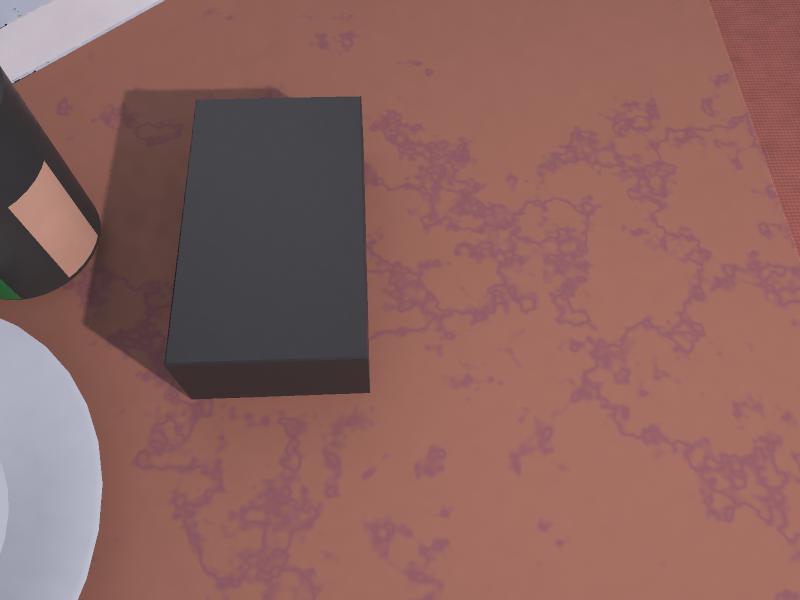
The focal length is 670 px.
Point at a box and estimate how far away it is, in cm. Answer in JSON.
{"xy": [272, 251], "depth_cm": 29.5}
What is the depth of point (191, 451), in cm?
29.9
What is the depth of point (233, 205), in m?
0.305
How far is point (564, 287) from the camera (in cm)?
34.0
